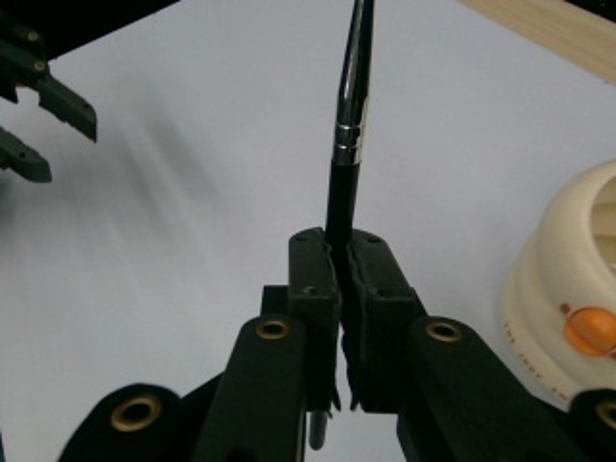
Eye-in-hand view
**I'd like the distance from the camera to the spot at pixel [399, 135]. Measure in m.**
Depth: 0.333 meters.

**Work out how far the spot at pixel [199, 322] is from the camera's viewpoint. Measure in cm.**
That's 27.5 centimeters.

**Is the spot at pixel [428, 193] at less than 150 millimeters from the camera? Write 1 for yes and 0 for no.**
0

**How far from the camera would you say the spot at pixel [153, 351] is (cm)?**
That's 26.9 centimeters.

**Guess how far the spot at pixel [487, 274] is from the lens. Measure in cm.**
26.3 centimeters or so.

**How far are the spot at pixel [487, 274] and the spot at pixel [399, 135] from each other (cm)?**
Close to 13.0 centimeters.

